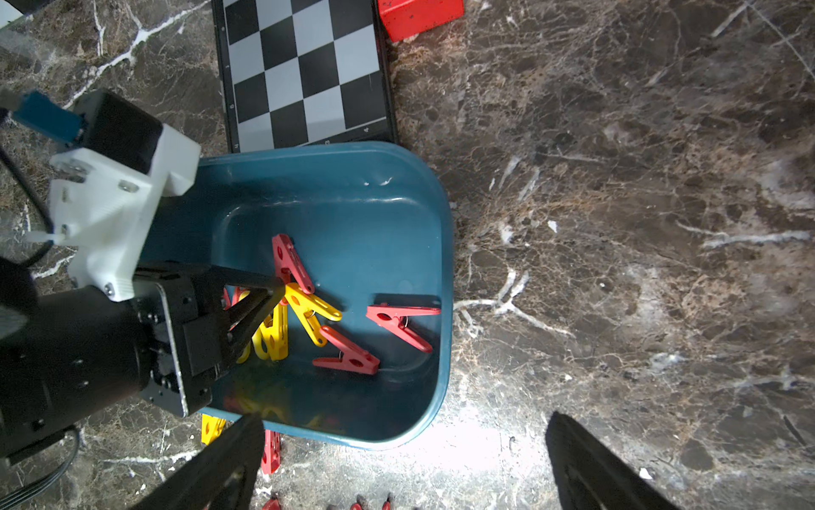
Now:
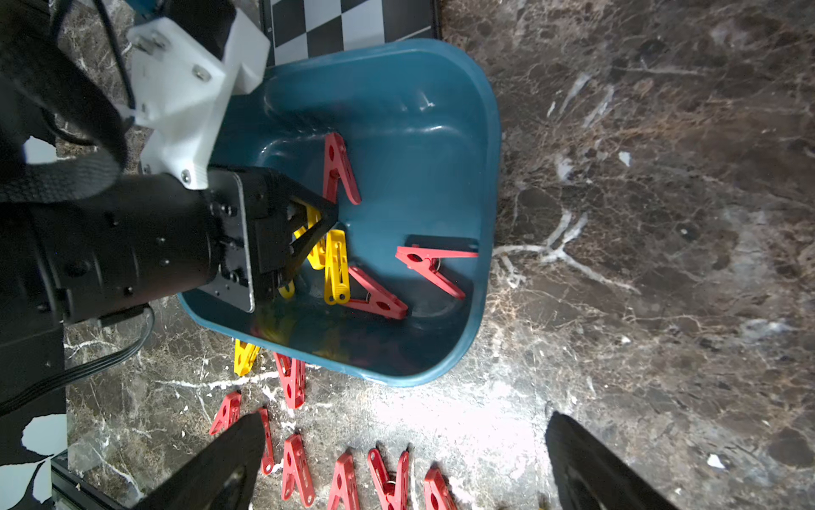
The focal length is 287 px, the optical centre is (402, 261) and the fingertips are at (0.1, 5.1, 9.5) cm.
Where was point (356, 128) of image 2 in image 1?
[322, 196]
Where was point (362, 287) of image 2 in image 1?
[334, 346]
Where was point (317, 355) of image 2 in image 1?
[292, 424]
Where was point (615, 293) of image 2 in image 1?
[556, 338]
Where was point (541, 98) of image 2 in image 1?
[483, 175]
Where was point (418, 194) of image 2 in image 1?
[384, 256]
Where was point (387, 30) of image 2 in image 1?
[347, 115]
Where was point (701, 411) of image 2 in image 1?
[630, 432]
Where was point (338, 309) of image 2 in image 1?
[312, 370]
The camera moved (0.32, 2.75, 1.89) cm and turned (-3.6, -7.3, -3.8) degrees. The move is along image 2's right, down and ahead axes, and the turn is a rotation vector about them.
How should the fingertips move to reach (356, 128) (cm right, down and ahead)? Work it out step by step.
Match in image 1: (322, 196)
Lens distortion: small, but non-square pixels can throw off triangulation
Depth by eye ≈ 22.5 cm
Right of the camera ≈ -3.6 cm
Down from the camera ≈ -9.7 cm
From the fingertips = (right, down, depth) - fingertips = (-3.6, -9.7, 22.5) - (0.1, 5.1, 9.5) = (-3.7, -14.8, 13.0) cm
Between the fingers? no
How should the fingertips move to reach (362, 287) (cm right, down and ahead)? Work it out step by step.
Match in image 1: (334, 346)
Lens distortion: small, but non-square pixels can throw off triangulation
Depth by eye ≈ 22.9 cm
Right of the camera ≈ -3.2 cm
Down from the camera ≈ 1.9 cm
From the fingertips = (right, down, depth) - fingertips = (-3.2, 1.9, 22.9) - (0.1, 5.1, 9.5) = (-3.3, -3.2, 13.4) cm
Between the fingers? no
